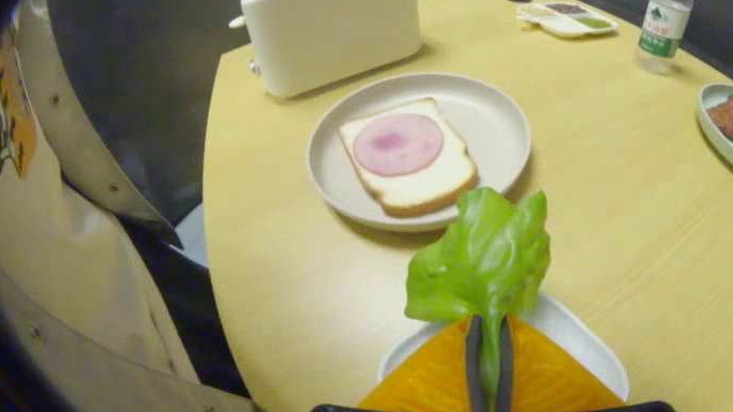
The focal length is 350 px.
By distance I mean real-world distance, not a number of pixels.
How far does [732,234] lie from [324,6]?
505 millimetres

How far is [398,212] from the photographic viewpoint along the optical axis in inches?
10.53

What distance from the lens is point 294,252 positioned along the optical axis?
298mm

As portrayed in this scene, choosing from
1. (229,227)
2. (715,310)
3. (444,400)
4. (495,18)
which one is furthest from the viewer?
(495,18)

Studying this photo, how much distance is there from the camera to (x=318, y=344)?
243 mm

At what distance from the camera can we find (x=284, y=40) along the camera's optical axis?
363 mm

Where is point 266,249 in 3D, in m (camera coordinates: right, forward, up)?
(-0.092, 0.307, -0.044)

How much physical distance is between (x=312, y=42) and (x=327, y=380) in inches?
15.27

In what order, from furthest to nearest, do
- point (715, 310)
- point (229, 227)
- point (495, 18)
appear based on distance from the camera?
point (495, 18), point (229, 227), point (715, 310)

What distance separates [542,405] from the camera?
0.238 ft

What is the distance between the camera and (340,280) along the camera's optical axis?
0.27 m

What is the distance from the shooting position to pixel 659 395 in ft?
0.47

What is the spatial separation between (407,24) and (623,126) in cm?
30.6

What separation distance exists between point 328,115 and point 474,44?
28.6cm

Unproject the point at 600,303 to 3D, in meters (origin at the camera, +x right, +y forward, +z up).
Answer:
(0.161, 0.203, -0.086)

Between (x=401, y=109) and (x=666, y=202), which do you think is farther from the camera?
(x=401, y=109)

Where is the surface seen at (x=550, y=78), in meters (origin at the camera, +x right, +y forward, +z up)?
(0.223, 0.375, 0.190)

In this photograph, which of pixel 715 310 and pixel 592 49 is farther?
pixel 592 49

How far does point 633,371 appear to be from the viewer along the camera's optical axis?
0.16 m

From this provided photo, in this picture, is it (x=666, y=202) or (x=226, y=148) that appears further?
(x=226, y=148)

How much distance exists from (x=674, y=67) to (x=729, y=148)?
246 millimetres

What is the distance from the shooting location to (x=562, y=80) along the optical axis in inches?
14.49

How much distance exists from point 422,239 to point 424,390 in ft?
0.62
